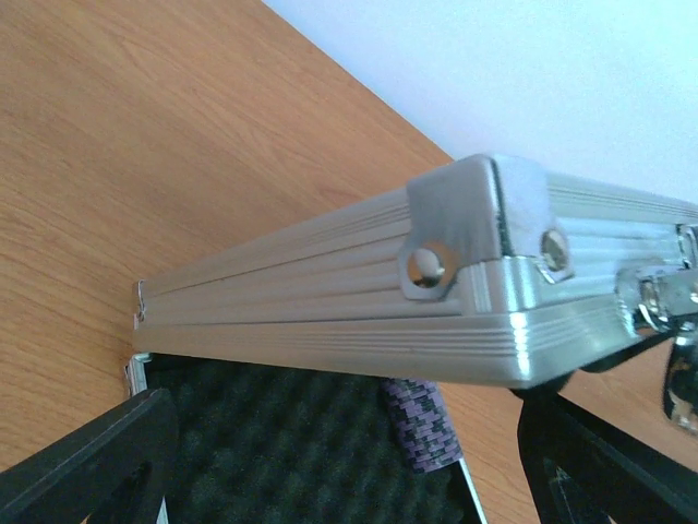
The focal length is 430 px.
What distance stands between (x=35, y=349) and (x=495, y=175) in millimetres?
241

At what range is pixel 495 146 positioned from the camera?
0.555 metres

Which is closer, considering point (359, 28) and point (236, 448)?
point (236, 448)

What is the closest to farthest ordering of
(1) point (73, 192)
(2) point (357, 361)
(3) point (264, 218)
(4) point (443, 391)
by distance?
(2) point (357, 361) → (1) point (73, 192) → (3) point (264, 218) → (4) point (443, 391)

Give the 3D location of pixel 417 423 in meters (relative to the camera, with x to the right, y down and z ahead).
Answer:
(0.048, 0.105, 0.281)

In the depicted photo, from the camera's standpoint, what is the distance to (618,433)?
7.0 centimetres

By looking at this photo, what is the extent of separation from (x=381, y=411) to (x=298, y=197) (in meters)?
0.189

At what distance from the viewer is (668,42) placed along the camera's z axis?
0.423 meters

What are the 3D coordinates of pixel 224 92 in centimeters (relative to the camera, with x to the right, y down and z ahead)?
(-10.8, -15.3, 37.8)

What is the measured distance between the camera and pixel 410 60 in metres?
0.499

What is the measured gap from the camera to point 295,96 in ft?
1.427

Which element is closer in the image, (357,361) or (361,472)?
(357,361)

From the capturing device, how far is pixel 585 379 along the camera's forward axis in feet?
1.696

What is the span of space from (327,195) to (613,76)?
1.127ft

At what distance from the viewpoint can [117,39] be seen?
13.21 inches

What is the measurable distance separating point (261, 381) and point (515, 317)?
8.64 inches

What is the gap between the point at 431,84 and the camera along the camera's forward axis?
1.686 feet
